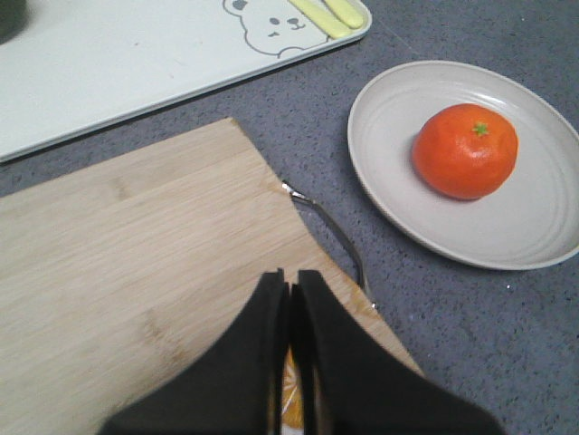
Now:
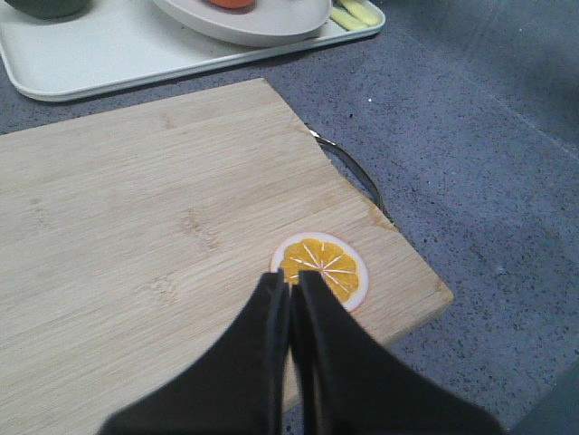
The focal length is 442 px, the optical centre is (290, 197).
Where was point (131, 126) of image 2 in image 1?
[80, 199]
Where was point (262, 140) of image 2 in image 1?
[231, 207]
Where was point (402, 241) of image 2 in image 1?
[386, 333]
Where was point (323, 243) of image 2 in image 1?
hidden
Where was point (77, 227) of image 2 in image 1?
[21, 347]
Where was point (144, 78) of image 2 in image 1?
[94, 126]
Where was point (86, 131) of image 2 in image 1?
[27, 211]
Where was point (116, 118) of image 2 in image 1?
[61, 189]
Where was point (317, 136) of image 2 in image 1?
[293, 194]
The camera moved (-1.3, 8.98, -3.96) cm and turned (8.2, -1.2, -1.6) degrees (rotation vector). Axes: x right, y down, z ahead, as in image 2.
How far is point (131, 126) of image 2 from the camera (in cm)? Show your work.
Match in image 1: (80, 199)
Lens distortion: small
Corrected for the turn = (80, 199) rotated by (-8.2, 1.2, 1.6) degrees = (88, 257)
Shift in y = 257 - 126 = 131 px
Pixels from centre = 257 - 197 = 60 px
Depth = (focal length * move down - pixels from centre * move ahead) / shift = (442 * 8.98 - 60 * (-3.96)) / 131 = (3969.16 - (-237.6)) / 131 = 4206.76 / 131 = 32.1 cm
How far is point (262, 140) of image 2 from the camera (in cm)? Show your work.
Match in image 1: (231, 207)
Lens distortion: small
Corrected for the turn = (231, 207) rotated by (-8.2, 1.2, 1.6) degrees = (239, 269)
Shift in y = 269 - 140 = 129 px
Pixels from centre = 269 - 197 = 72 px
Depth = (focal length * move down - pixels from centre * move ahead) / shift = (442 * 8.98 - 72 * (-3.96)) / 129 = (3969.16 - (-285.12)) / 129 = 4254.28 / 129 = 33.0 cm
